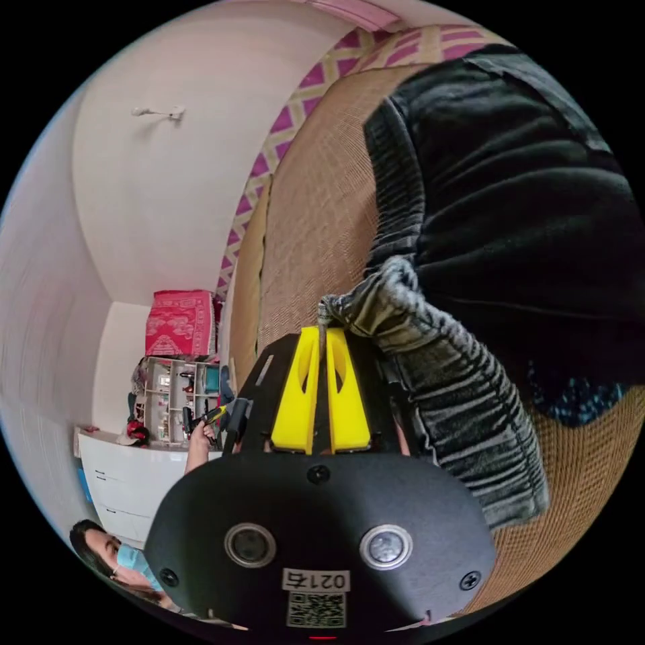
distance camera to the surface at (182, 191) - 165.3 cm
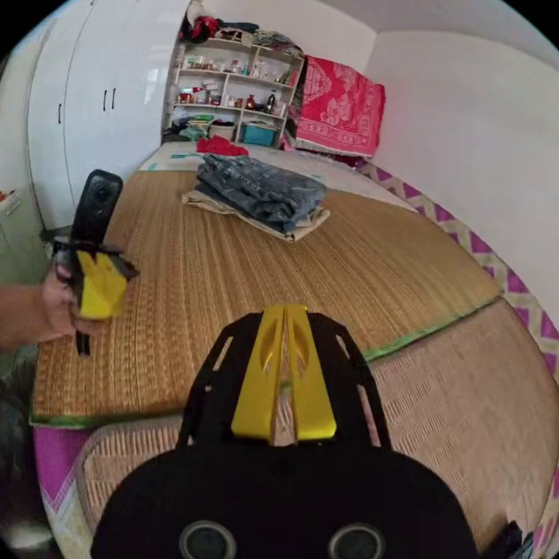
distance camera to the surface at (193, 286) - 45.6 cm
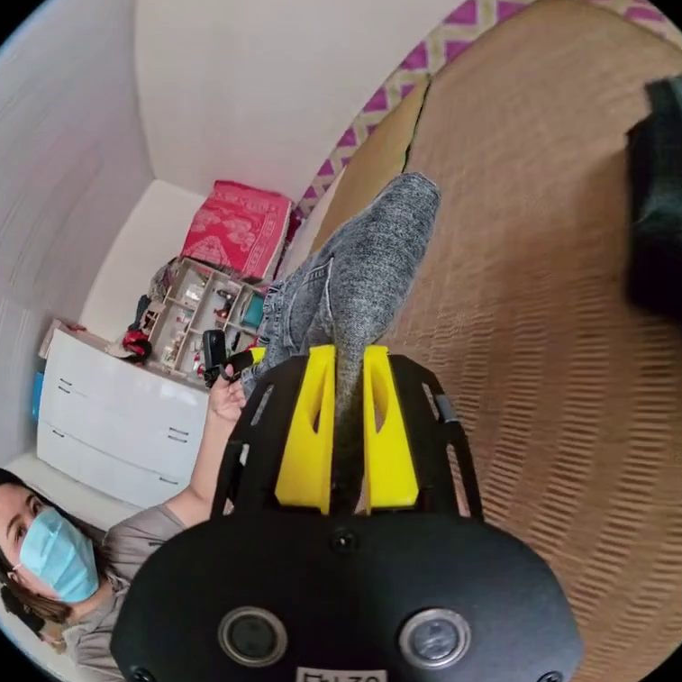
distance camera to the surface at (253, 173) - 313.5 cm
